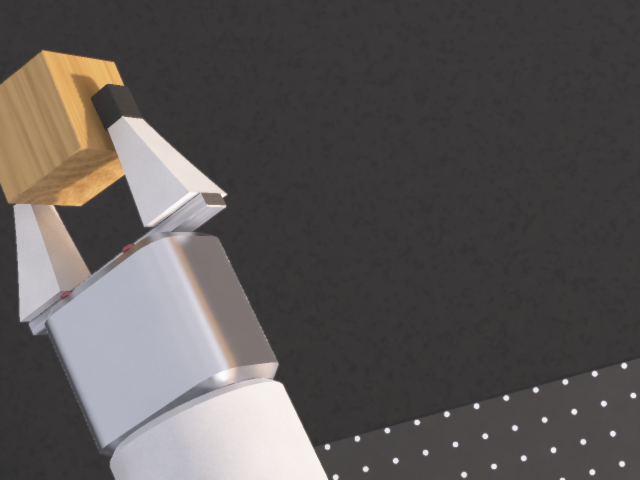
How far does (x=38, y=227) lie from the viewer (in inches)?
21.81

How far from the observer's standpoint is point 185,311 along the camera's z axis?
502 mm

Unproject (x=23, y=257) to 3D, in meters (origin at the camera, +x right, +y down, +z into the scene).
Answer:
(-0.114, 0.007, 0.557)

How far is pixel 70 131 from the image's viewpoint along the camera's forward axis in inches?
20.78

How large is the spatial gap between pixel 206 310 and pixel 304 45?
1.106 m

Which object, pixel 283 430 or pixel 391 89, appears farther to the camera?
pixel 391 89

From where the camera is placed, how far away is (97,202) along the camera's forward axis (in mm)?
1554

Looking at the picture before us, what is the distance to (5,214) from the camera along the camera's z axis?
1551mm

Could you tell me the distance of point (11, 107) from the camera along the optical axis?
54.3 cm

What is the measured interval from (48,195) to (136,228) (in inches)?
39.34

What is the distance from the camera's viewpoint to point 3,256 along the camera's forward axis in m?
1.544

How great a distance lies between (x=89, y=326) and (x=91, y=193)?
2.79 inches

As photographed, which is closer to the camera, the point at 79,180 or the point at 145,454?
the point at 145,454

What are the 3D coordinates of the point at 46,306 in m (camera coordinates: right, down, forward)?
(-0.105, 0.025, 0.552)

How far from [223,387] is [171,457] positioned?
0.030 meters

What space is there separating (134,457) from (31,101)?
140mm

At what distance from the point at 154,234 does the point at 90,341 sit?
46 mm

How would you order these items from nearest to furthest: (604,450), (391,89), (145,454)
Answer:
(145,454)
(604,450)
(391,89)

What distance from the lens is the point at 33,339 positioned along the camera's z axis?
1.529m

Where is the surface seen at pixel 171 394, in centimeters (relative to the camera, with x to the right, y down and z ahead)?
(-5.2, 5.4, 50.2)

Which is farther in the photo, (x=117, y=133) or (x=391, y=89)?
(x=391, y=89)

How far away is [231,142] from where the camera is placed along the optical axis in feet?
5.137

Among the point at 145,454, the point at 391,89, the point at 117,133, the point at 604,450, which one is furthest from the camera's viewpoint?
the point at 391,89
